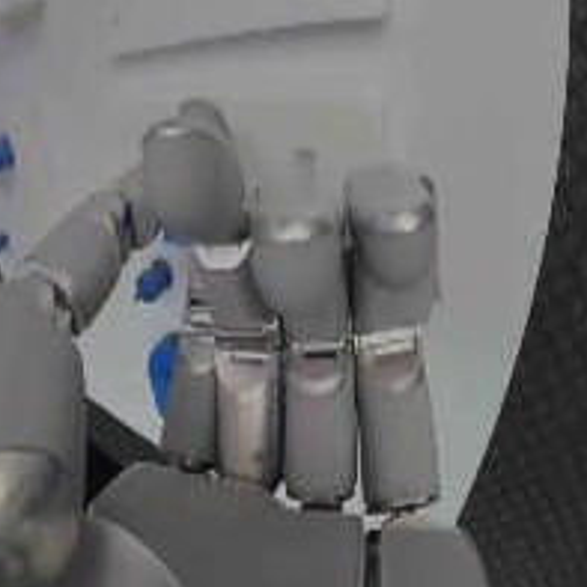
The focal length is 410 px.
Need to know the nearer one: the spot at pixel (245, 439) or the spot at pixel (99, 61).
the spot at pixel (245, 439)
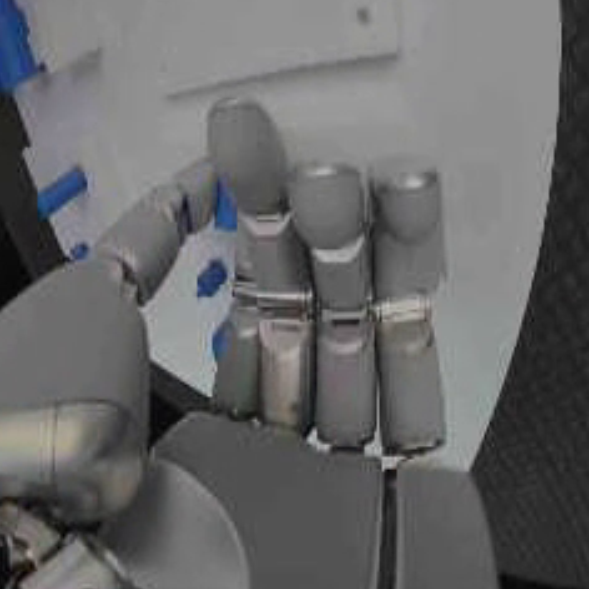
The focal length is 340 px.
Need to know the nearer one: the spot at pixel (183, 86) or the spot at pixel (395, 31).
the spot at pixel (395, 31)
